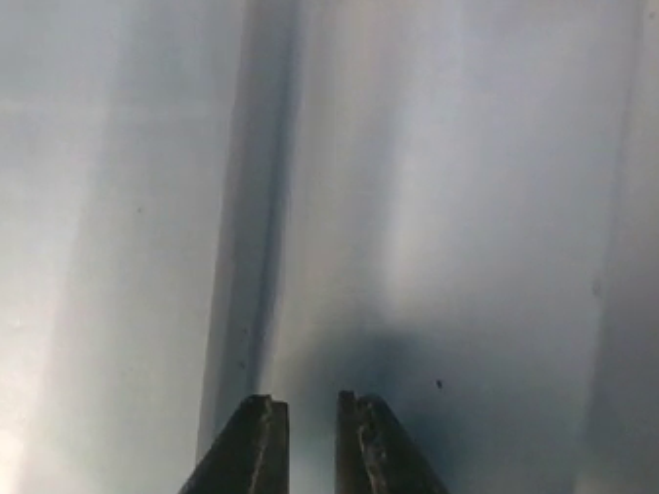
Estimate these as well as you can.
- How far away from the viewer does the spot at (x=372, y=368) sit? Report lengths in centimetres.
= 9.5
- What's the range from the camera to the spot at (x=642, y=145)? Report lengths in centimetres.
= 7.6
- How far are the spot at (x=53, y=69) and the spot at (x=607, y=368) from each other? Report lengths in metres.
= 0.071
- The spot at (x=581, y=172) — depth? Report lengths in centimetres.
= 7.9
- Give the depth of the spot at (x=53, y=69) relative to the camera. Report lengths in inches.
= 3.5
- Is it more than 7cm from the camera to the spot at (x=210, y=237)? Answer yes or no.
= Yes
